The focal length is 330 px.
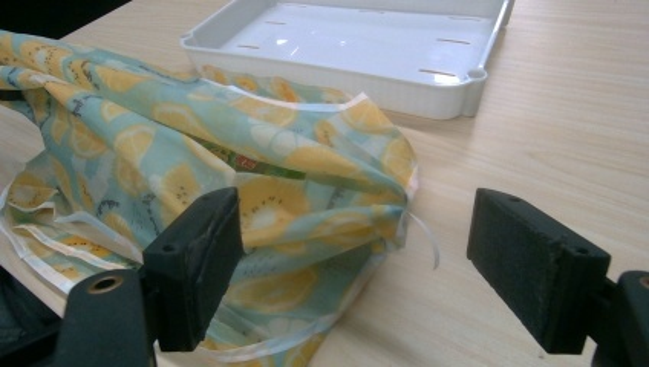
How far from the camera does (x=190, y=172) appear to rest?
0.161 meters

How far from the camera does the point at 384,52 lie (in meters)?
0.360

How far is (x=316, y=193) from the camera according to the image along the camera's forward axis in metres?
0.162

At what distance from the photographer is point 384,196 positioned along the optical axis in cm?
15.9

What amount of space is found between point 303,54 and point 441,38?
154 mm

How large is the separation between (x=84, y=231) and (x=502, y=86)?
36.3 centimetres

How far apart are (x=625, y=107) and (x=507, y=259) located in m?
0.281

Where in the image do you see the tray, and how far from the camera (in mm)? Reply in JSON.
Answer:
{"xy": [368, 46], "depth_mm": 373}

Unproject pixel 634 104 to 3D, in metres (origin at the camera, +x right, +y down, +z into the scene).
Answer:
(0.251, -0.065, 0.267)

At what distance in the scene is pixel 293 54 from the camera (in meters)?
0.387

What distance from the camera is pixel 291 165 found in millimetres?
157

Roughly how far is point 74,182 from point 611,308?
264 mm

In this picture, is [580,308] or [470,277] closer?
[580,308]

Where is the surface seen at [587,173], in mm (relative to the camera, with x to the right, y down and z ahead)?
(186, -8, 232)

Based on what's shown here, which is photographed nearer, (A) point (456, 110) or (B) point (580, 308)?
(B) point (580, 308)

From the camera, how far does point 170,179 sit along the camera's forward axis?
159 mm

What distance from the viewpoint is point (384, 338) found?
183mm

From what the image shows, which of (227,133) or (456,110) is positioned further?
(456,110)
